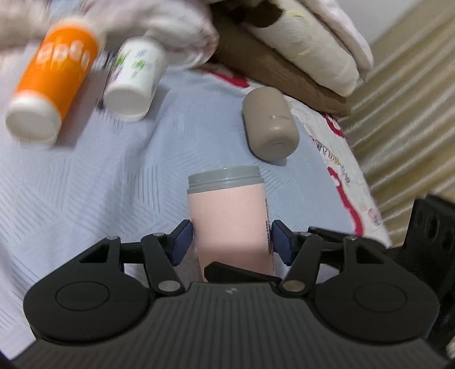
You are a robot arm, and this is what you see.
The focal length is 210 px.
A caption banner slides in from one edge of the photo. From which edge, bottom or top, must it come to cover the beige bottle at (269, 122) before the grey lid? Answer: Top
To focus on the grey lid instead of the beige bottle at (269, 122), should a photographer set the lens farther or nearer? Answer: Nearer
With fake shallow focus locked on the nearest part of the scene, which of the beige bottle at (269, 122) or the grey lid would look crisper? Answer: The grey lid
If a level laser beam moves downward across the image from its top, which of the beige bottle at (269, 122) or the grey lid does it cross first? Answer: The beige bottle
